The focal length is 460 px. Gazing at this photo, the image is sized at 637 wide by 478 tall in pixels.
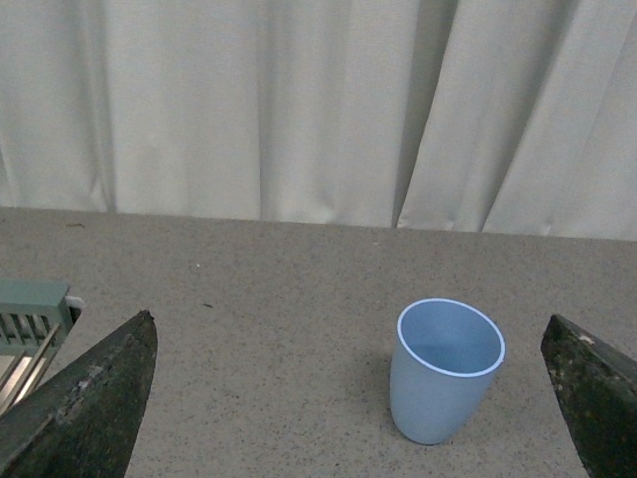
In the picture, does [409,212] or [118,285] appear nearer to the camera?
[118,285]

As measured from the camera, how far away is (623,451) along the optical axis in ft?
0.26

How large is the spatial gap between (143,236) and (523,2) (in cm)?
53.8

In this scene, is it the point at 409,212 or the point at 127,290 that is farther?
the point at 409,212

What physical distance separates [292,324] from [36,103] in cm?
42.6

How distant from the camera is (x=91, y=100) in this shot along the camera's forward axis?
0.58 m

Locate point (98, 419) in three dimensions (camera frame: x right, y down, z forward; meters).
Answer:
(-0.036, 0.030, 0.074)

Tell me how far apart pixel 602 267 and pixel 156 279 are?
584 mm

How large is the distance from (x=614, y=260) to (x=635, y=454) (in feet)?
2.22

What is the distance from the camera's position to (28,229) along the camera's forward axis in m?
0.60

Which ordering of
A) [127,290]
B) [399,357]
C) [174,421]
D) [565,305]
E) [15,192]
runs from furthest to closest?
1. [15,192]
2. [565,305]
3. [127,290]
4. [174,421]
5. [399,357]

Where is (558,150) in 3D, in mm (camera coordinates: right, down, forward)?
(311, -115, 607)

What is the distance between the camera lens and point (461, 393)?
1.076ft

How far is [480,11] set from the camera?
0.51 metres

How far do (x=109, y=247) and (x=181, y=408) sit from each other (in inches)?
10.90

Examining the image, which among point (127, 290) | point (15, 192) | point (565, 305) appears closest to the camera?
point (127, 290)

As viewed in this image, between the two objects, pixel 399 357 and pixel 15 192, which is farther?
pixel 15 192

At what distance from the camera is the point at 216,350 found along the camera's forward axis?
0.45 meters

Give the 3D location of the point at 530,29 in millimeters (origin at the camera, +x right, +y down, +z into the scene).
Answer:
(247, -244, 546)

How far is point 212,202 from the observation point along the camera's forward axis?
0.65 meters

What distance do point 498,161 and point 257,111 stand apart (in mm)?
330

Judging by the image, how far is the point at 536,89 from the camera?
582mm

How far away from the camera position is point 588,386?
86mm
